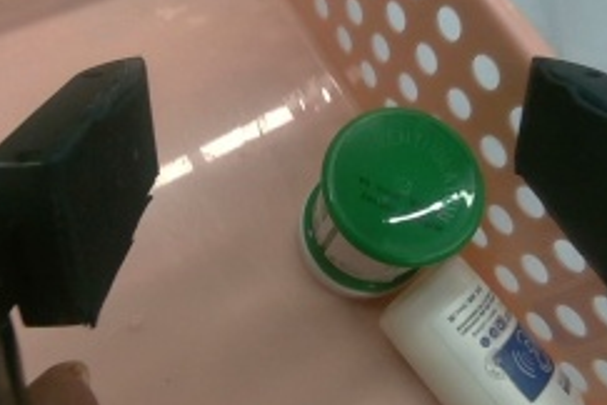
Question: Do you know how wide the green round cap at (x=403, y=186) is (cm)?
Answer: 3.8 centimeters

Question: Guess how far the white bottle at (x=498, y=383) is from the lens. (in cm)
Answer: 13.5 centimeters

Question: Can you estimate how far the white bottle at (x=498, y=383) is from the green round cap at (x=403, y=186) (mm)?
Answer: 57 millimeters

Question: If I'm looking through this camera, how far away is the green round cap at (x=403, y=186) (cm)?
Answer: 12.8 centimeters

